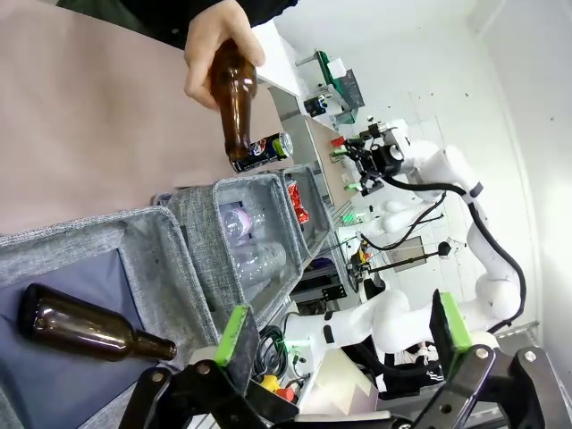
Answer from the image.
How far does the camera sit from pixel (436,96)? Round it. Tell me briefly. -> I'd say 288 centimeters.
Is pixel (441,142) or is pixel (124,372) the farther one from the camera? Tell me briefly. -> It would be pixel (441,142).
closer one? pixel (110,176) / pixel (147,385)
Tell me briefly. -> Closer: pixel (147,385)
Compute the norm of the vector from pixel (436,96) to pixel (147,385). Round it. Tell me briefly. -> It comes to 345 centimeters.
I'd like the distance from the camera to pixel (136,374). Round it. Tell me briefly. -> Somewhere near 32 centimeters.
How much distance lies between pixel (124,372) and pixel (441,142), point to point? Round it. Tell me briefly. -> Just about 332 centimeters.
Quick check: how far is pixel (136,374) from pixel (110,176)? Round it. Tell me briefly. -> They're about 25 centimeters apart.
Range to pixel (43,328)? Round it. Tell me briefly. -> It's roughly 21 centimeters from the lens.
